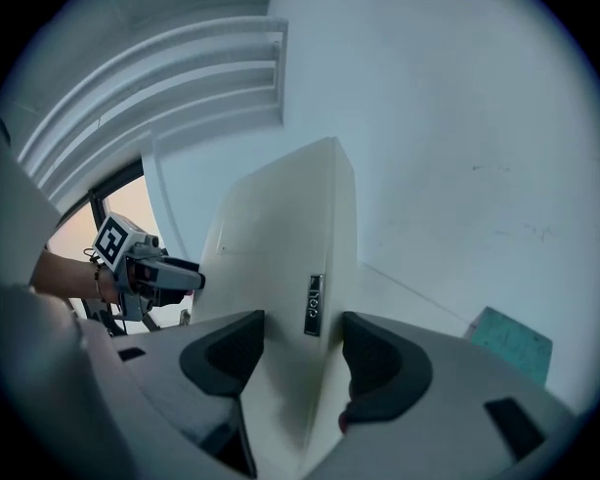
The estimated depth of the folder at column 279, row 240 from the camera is 11.3 centimeters.
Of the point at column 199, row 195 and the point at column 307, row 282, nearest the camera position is the point at column 307, row 282.
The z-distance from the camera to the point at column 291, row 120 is 76.1 centimeters.
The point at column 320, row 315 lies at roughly 8.4 centimeters from the camera.
